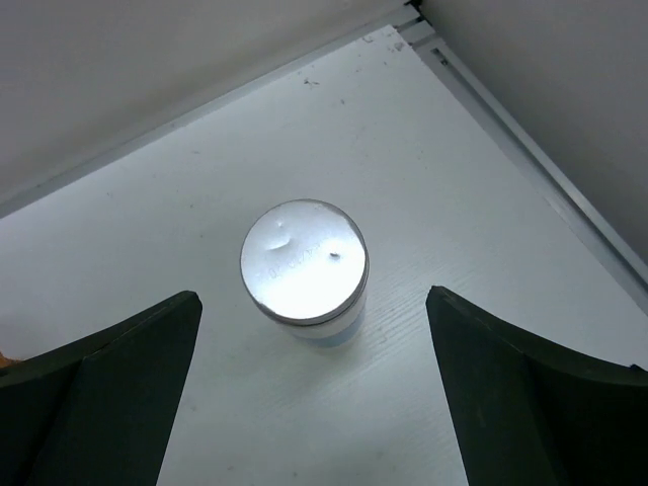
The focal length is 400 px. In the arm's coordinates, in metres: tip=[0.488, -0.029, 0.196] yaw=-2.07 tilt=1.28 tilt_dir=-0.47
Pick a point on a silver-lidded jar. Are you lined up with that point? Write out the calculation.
Silver-lidded jar: pixel (305, 257)
Going straight down, the gripper lands at: (320, 313)
Error right in the image ≈ -0.007 m
Error up in the image ≈ 0.025 m
Image right, in the arm's axes = (cos(yaw), sin(yaw)) = (cos(-2.07), sin(-2.07)) = (-0.479, -0.878)
Image up, in the arm's axes = (-sin(yaw), cos(yaw)) = (0.878, -0.479)
Move = error right × image right + error up × image up = -0.007 × (-0.479, -0.878) + 0.025 × (0.878, -0.479) = (0.025, -0.006) m
New position = tip + move = (0.488, -0.029) + (0.025, -0.006) = (0.513, -0.035) m
Length of the move = √(0.025² + (-0.006)²) = 0.026 m
Lined up (within 0.02 m)? 0.026 ≥ 0.02, so no
